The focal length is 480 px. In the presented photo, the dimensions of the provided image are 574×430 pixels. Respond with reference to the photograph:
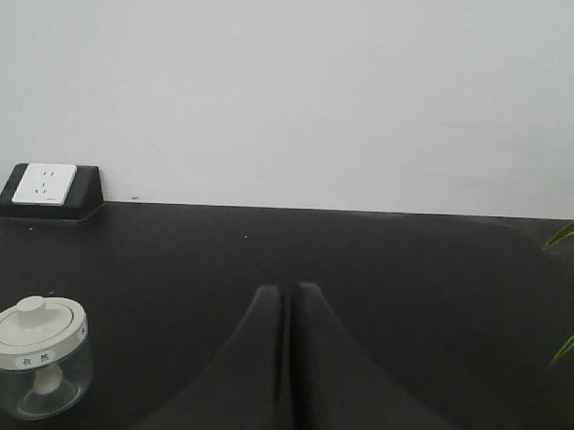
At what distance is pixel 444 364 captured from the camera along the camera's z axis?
0.507 m

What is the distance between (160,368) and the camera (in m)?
0.490

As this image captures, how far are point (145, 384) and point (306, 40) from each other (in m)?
0.560

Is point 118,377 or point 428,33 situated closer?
point 118,377

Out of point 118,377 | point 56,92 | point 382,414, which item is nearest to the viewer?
point 382,414

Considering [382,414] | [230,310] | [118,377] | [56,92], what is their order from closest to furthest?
1. [382,414]
2. [118,377]
3. [230,310]
4. [56,92]

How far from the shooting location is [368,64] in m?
0.780

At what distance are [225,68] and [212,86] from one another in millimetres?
38

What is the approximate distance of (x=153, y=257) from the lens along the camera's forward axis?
69.9 centimetres

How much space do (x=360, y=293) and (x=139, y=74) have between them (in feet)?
1.673

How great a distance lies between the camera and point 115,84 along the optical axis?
80.9 cm

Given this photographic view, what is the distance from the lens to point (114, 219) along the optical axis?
32.06 inches

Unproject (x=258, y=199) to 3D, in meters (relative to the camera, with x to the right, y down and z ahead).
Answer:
(-0.053, -0.029, 0.885)

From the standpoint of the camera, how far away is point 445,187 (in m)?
0.867

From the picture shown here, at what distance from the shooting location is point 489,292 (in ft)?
2.104

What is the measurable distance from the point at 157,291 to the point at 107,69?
0.406 metres

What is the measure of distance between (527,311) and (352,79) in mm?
435

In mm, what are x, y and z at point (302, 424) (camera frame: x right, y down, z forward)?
(3, 39, 92)

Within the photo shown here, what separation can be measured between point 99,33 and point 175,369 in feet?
1.854

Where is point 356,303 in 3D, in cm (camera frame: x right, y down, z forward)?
(8.7, 11.1, 60.6)

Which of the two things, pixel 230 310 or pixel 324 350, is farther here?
pixel 230 310

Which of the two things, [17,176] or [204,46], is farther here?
[17,176]

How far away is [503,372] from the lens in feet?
1.631
